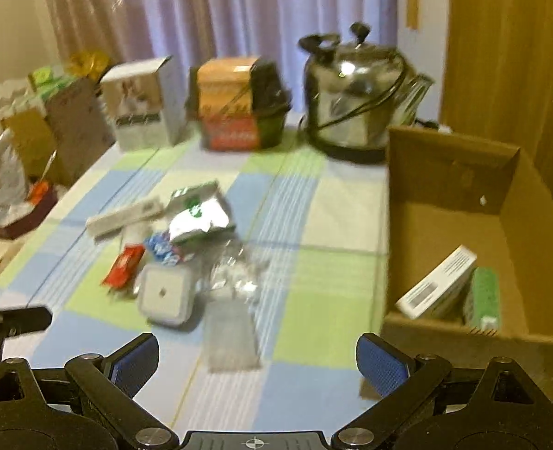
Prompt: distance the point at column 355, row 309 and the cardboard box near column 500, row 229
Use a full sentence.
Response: The segment joining the point at column 355, row 309 and the cardboard box near column 500, row 229 has a length of 0.295 metres.

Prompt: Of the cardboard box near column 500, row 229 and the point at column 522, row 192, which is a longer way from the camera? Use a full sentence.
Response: Looking at the cardboard box near column 500, row 229 and the point at column 522, row 192, the one further back is the cardboard box near column 500, row 229.

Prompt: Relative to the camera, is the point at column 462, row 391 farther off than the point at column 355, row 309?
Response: No.

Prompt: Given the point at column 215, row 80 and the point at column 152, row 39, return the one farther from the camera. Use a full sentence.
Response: Between the point at column 215, row 80 and the point at column 152, row 39, the one lying at greater depth is the point at column 152, row 39.

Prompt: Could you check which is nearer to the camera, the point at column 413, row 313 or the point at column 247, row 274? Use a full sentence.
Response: Looking at the point at column 413, row 313 and the point at column 247, row 274, the camera sits closer to the point at column 413, row 313.

